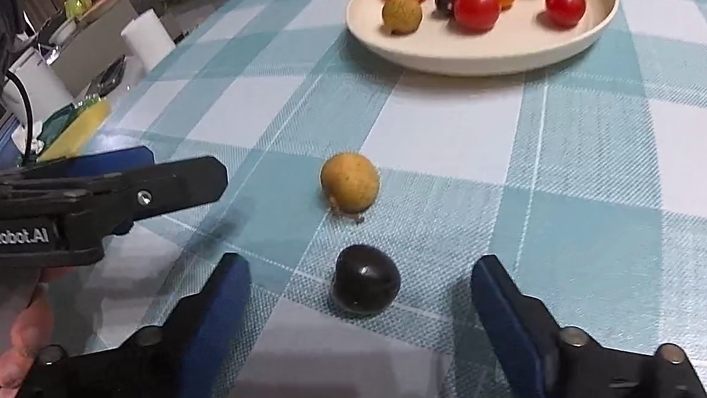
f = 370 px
Determine the physical width of the dark plum at [365, 280]. In m, please. Return JSON.
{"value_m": 0.025}

How far off is the loose brown longan at [349, 183] from the dark plum at [365, 280] (m)? Return JSON.
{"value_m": 0.047}

